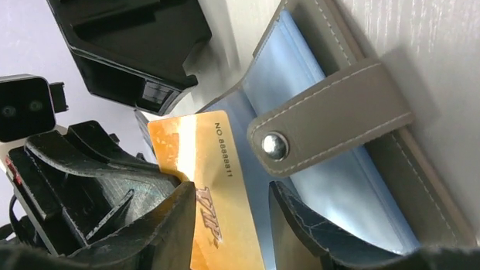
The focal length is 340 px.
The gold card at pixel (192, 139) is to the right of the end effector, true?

Nope.

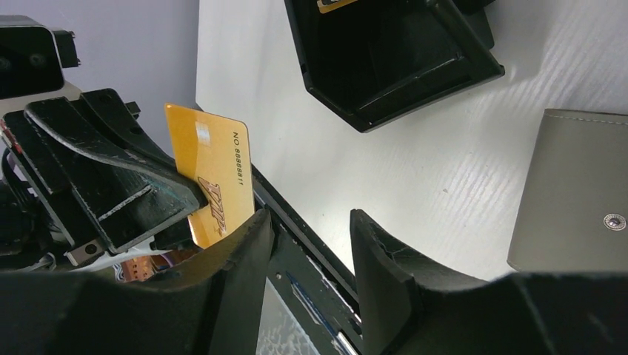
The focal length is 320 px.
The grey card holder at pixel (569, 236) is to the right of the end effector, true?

Yep.

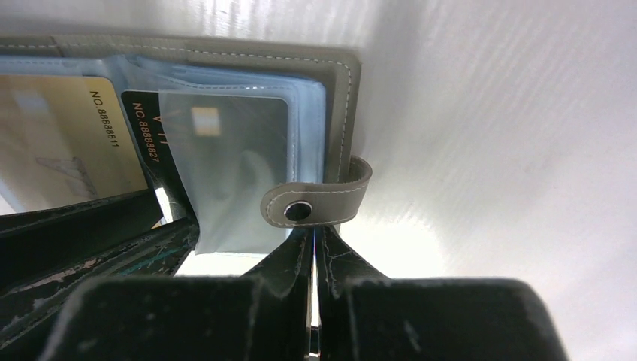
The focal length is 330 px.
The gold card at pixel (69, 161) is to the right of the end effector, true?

Nope.

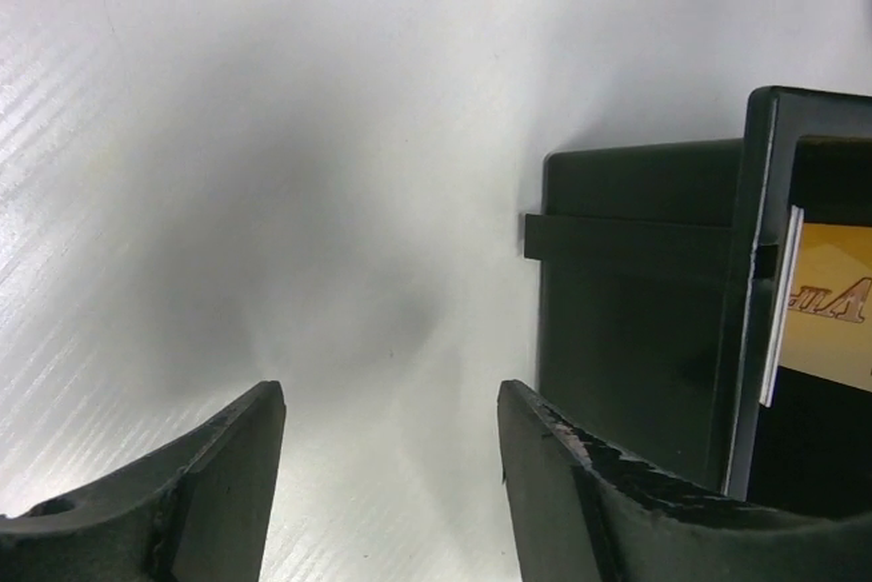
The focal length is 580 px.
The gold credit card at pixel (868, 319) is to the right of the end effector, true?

Yep.

